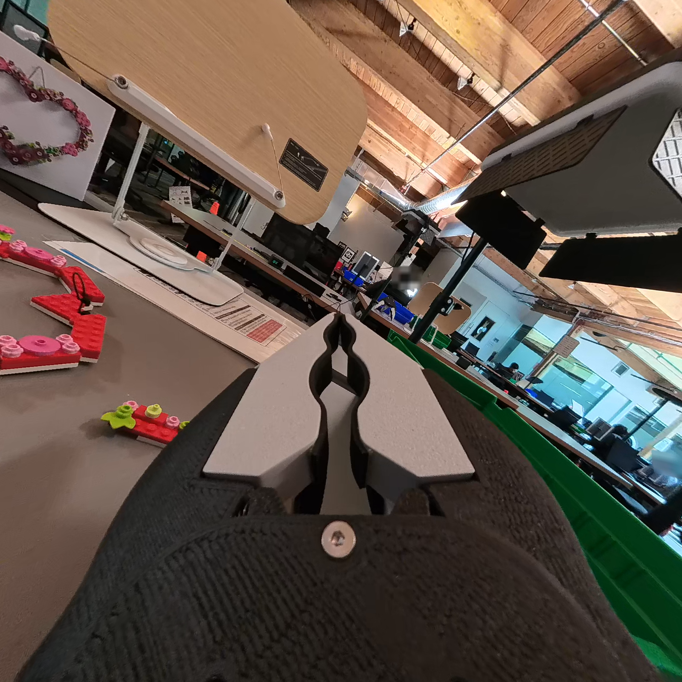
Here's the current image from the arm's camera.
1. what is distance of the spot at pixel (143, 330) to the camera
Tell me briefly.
The distance between the lens and the spot at pixel (143, 330) is 250 mm.
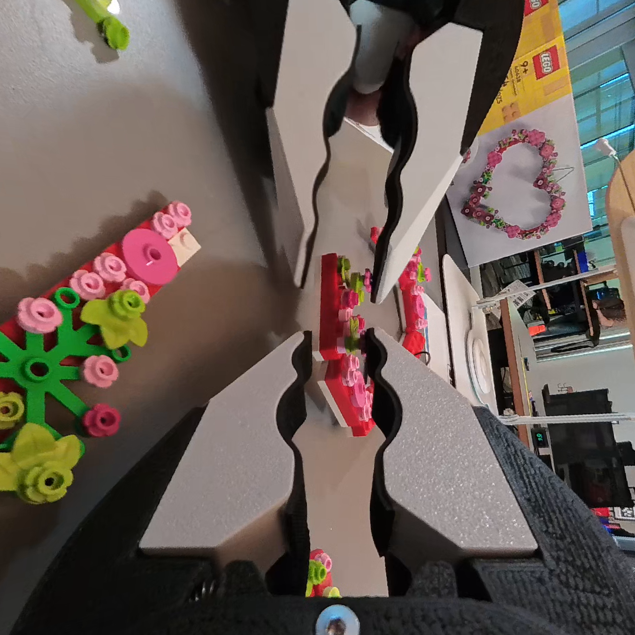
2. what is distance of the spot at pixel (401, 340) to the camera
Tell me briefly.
The distance between the lens and the spot at pixel (401, 340) is 265 mm.
